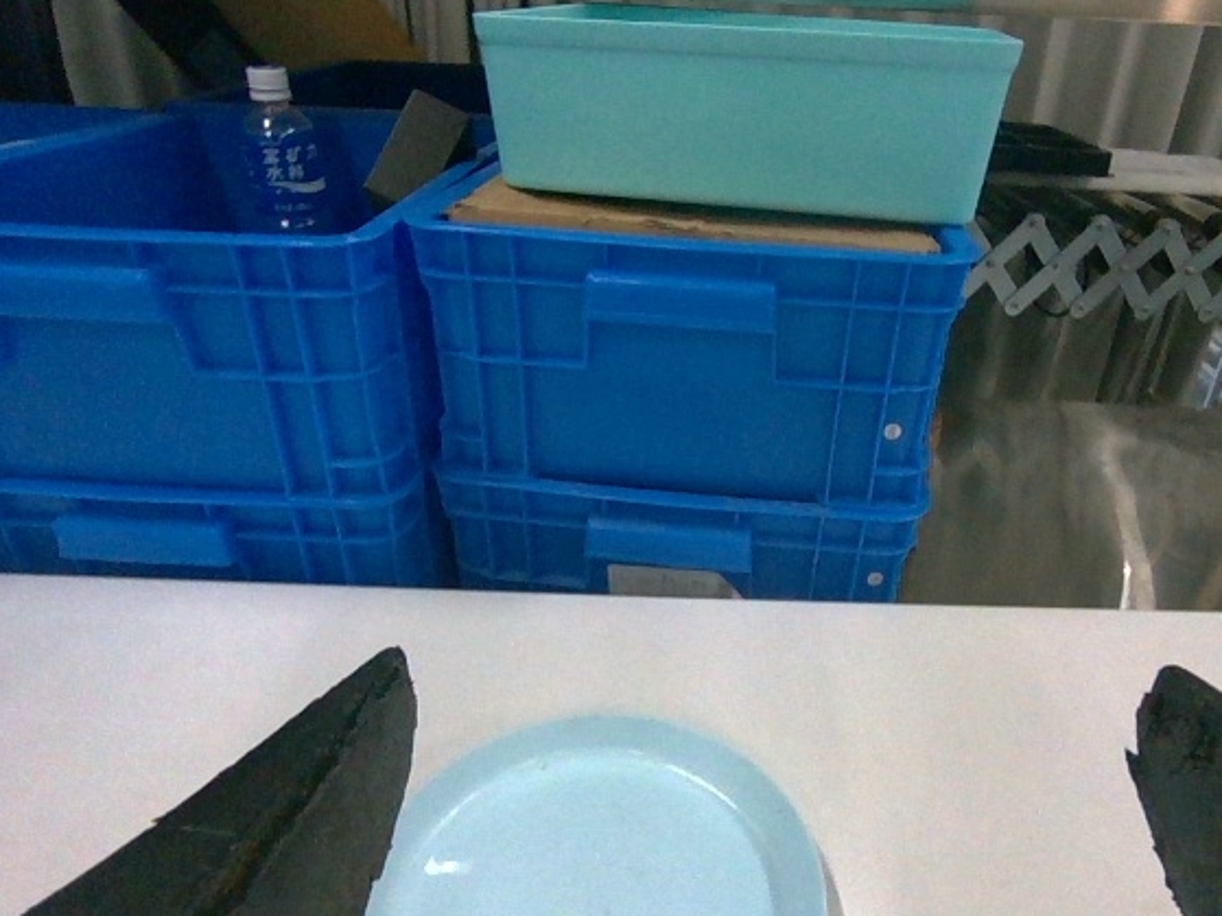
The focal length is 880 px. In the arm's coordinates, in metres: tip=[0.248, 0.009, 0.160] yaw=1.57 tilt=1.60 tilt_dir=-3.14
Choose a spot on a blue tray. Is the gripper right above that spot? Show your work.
Blue tray: at (595, 862)
Spot straight below the gripper: below the image
Offset right in the image: about -0.050 m
Offset up in the image: about 0.171 m
Image right, in the arm's axes = (cos(yaw), sin(yaw)) = (cos(1.57), sin(1.57)) = (0.001, 1.000)
Image up, in the arm's axes = (-sin(yaw), cos(yaw)) = (-1.000, 0.001)
Move = offset right * image right + offset up * image up = -0.050 * (0.001, 1.000) + 0.171 * (-1.000, 0.001) = (-0.171, -0.050) m
Target = tip + move = (0.248, 0.009) + (-0.171, -0.050) = (0.077, -0.041) m
Length of the move = sqrt((-0.171)^2 + (-0.050)^2) = 0.178 m
Lined up (within 0.02 m)? 0.178 >= 0.02, so no
